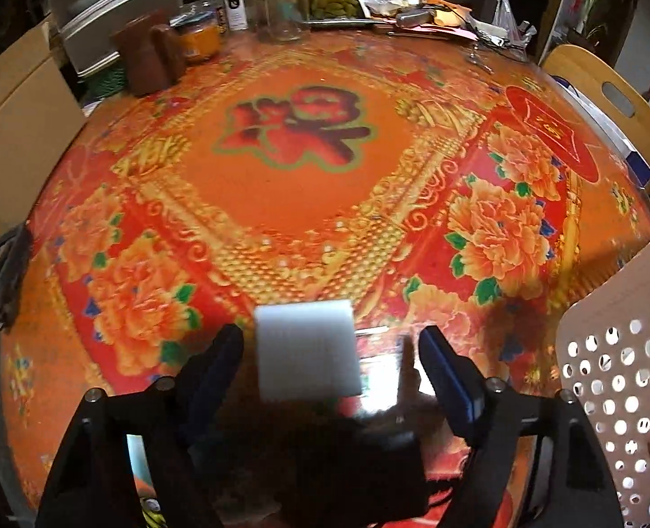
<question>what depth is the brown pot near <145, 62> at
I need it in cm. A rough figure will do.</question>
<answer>Depth: 22 centimetres.</answer>
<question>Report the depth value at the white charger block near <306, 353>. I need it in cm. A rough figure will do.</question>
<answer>Maybe 11 centimetres.</answer>
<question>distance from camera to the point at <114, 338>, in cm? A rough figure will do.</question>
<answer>Somewhere near 14 centimetres.</answer>
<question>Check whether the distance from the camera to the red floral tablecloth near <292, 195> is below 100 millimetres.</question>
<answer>no</answer>
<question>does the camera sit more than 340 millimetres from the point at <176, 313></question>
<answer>no</answer>
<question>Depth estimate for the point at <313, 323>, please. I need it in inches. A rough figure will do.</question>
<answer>Estimated at 4 inches.</answer>
